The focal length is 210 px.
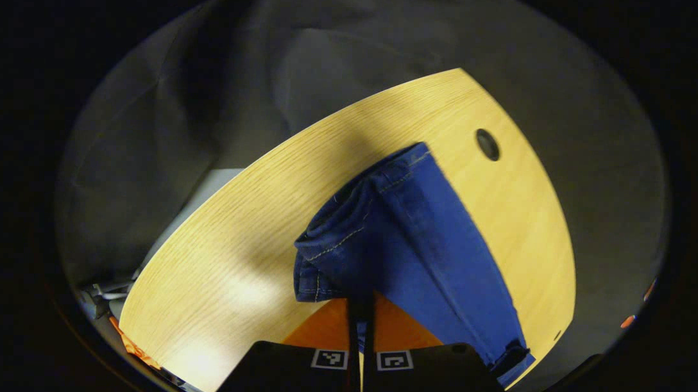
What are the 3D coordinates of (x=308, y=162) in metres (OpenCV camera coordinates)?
(-0.033, -0.031, 0.164)

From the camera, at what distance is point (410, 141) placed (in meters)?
0.20

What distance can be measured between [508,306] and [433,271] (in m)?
0.20

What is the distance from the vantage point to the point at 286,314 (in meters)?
0.13

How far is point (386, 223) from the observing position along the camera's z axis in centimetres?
17.1

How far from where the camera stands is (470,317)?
0.578 feet

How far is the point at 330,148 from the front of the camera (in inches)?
6.77

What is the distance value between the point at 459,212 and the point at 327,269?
0.507 ft

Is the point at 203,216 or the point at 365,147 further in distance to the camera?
the point at 365,147

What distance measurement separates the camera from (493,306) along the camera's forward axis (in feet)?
0.62

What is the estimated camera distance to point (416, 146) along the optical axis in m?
0.20

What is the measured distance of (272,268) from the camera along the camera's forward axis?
5.47 inches

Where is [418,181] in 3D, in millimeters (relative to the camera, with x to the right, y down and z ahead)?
(66, -16, 188)

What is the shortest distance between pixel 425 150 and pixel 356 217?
0.12 metres

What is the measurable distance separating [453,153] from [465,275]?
164 millimetres

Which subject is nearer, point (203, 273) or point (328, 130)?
point (203, 273)
